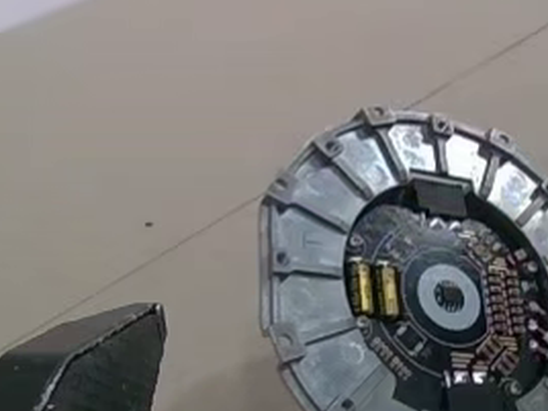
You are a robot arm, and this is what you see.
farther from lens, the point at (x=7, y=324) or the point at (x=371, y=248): the point at (x=7, y=324)
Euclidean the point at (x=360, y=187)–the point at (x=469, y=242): 21 mm
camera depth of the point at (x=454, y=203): 127 mm
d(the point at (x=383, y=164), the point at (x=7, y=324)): 148 mm
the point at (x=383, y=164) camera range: 125 mm
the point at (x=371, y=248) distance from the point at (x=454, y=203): 18 mm
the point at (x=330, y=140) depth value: 123 mm
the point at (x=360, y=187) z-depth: 121 mm
